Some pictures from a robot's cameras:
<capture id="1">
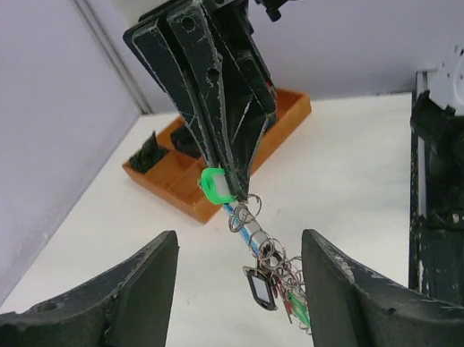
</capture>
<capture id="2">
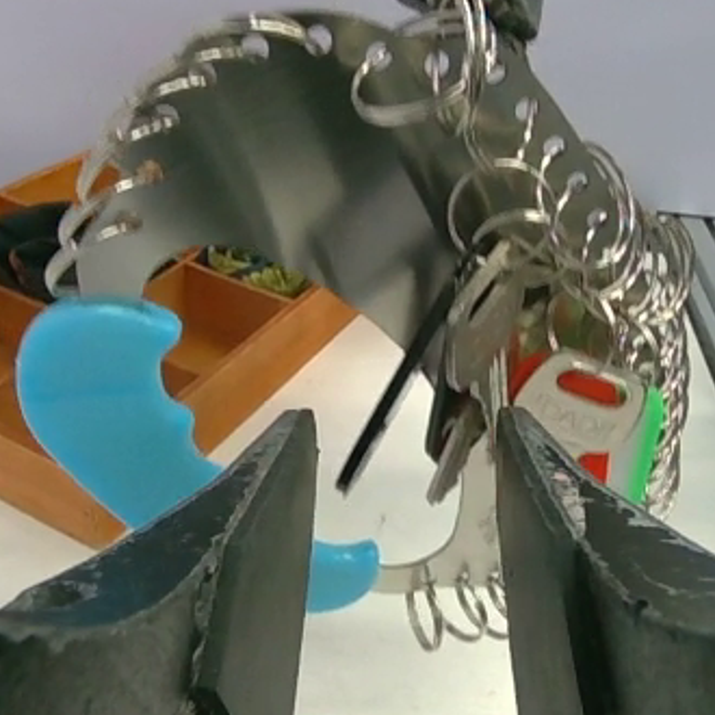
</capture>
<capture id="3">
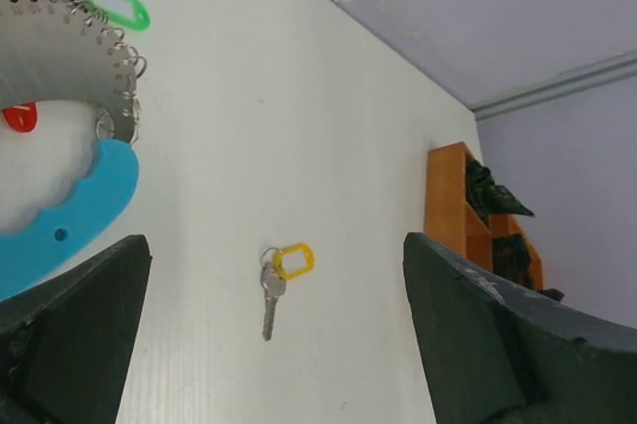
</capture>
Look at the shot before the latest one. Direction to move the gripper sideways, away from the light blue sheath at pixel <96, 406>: right.
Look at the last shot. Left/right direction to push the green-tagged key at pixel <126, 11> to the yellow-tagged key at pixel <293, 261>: right.
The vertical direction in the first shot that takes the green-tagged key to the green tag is up.
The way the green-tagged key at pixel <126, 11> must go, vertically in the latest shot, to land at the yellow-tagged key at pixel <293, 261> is down.
